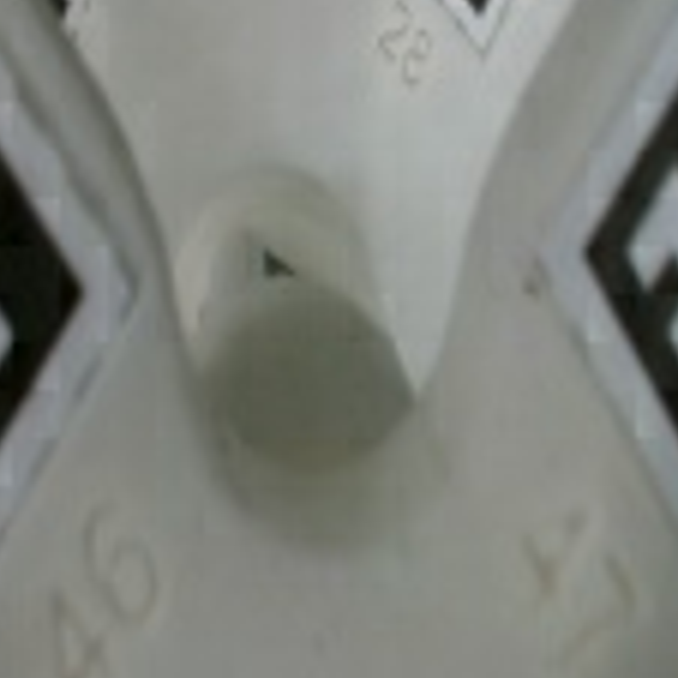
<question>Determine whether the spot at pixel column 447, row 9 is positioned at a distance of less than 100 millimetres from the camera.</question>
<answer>No</answer>
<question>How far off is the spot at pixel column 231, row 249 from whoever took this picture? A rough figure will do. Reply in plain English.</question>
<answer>Approximately 145 millimetres.</answer>
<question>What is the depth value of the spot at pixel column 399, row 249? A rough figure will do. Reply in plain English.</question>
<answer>152 millimetres or so.</answer>
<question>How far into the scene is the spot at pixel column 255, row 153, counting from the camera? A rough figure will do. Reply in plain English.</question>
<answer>Maybe 147 millimetres.</answer>
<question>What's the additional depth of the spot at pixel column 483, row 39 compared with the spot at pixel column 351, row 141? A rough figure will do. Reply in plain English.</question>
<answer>Around 29 millimetres, I think.</answer>
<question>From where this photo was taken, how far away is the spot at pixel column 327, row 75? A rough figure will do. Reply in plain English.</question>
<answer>The camera is 152 millimetres from the spot at pixel column 327, row 75.</answer>
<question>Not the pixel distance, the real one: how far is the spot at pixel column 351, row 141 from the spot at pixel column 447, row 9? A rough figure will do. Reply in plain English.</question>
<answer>I get 37 millimetres.</answer>
